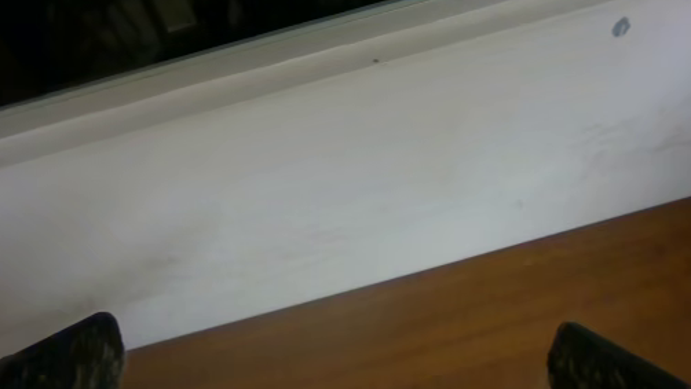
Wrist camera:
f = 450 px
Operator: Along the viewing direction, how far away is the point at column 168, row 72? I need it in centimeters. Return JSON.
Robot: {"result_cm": 40.0}
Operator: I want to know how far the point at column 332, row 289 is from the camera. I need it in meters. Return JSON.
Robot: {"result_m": 0.650}
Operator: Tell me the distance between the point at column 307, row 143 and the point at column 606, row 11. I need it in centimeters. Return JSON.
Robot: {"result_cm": 30.3}
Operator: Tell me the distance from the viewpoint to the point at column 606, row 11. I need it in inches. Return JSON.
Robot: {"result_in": 15.8}
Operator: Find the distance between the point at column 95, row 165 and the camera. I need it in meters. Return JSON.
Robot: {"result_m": 0.413}
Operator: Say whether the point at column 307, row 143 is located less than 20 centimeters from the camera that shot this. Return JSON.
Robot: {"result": false}
